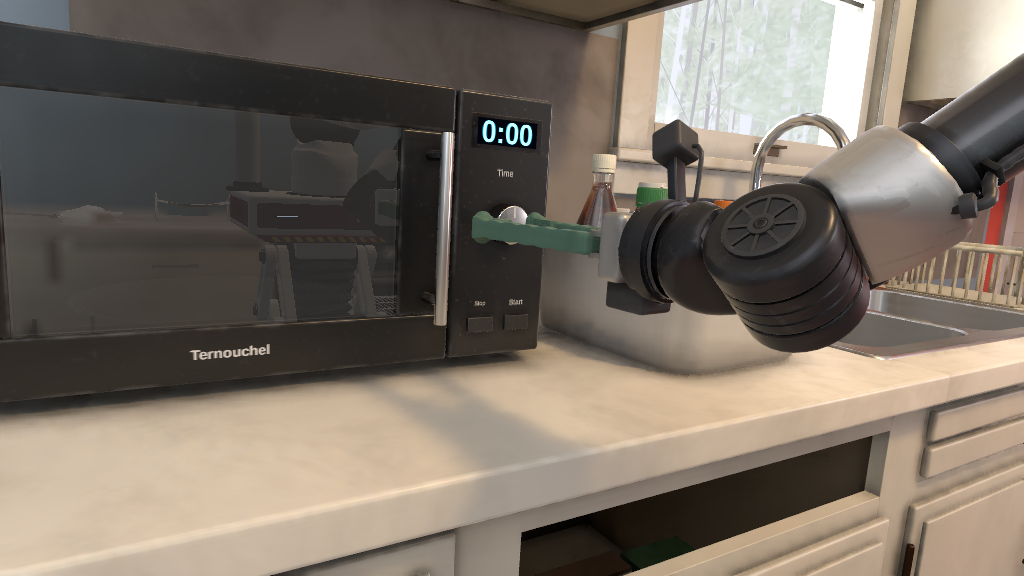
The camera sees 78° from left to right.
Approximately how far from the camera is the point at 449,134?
1.854 feet

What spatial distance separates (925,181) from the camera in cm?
31.2

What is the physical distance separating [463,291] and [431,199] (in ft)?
0.328

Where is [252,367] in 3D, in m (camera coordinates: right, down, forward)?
(-0.226, 0.069, 0.553)

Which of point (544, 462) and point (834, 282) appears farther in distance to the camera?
point (544, 462)

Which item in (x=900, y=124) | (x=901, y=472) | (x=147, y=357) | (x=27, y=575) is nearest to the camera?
(x=27, y=575)

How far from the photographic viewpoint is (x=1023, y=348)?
94.0cm

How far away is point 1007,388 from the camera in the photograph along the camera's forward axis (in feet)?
3.056

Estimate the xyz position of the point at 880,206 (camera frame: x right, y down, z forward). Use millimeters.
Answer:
(185, -41, 319)

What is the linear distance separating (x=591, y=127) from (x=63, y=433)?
961 mm

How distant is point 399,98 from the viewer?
58.1 cm

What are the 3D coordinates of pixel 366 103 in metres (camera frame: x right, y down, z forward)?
(-0.130, -0.165, 0.566)

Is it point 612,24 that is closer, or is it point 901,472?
point 901,472

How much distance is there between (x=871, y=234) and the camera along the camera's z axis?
13.03 inches

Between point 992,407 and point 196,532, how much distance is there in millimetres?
1001

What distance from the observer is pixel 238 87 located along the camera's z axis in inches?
20.11

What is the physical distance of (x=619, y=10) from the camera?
1.042 metres

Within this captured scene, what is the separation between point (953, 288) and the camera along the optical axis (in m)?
1.432

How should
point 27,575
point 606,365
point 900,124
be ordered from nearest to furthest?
point 27,575 < point 606,365 < point 900,124

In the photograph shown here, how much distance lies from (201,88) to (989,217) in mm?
2395

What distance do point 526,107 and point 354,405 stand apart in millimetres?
340

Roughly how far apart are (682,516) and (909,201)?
908mm

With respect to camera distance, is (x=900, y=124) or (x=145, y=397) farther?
(x=900, y=124)
